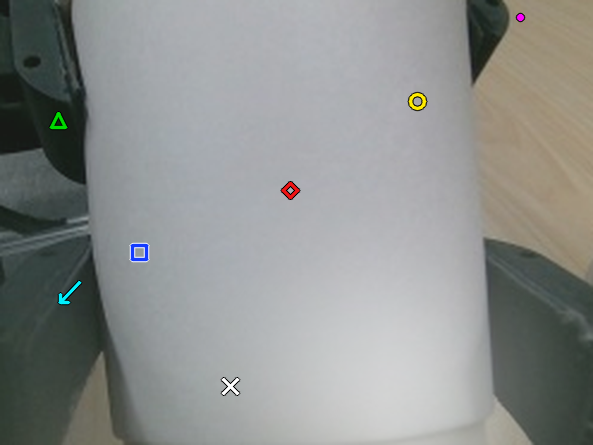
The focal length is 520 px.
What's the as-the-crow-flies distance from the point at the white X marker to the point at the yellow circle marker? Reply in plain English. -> Just about 46 mm.
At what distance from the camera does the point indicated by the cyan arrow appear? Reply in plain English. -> It's about 70 mm away.
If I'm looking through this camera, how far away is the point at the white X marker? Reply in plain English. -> 67 mm from the camera.
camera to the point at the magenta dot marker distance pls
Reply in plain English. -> 453 mm.
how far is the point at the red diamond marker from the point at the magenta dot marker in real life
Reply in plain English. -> Around 457 mm.
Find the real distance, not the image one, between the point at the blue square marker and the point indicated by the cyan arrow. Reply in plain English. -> About 13 mm apart.
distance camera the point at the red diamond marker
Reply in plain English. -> It's roughly 68 mm from the lens.
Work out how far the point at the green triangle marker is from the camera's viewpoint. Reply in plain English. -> The point at the green triangle marker sits about 85 mm away.
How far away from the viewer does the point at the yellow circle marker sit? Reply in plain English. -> Its depth is about 74 mm.
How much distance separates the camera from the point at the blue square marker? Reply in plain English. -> Estimated at 71 mm.
